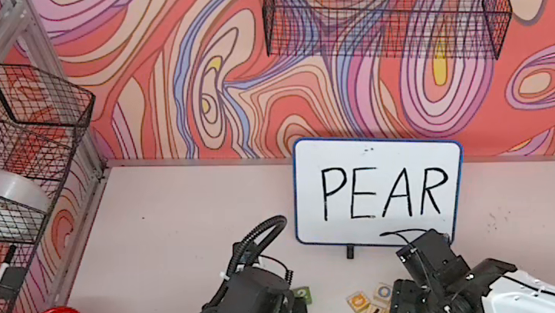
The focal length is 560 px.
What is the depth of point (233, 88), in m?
1.129
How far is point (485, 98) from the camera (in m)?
1.155
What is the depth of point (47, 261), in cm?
107.2
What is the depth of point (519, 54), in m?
1.069
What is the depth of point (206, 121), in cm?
118.4
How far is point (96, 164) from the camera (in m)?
1.230
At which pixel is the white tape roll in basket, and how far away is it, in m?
(21, 204), 0.713 m
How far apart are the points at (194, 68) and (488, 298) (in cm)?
74.5
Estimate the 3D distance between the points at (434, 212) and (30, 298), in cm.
74.7
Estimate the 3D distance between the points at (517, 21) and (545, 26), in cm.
5.4
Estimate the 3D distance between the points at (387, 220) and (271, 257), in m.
0.379
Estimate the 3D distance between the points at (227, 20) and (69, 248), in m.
0.554
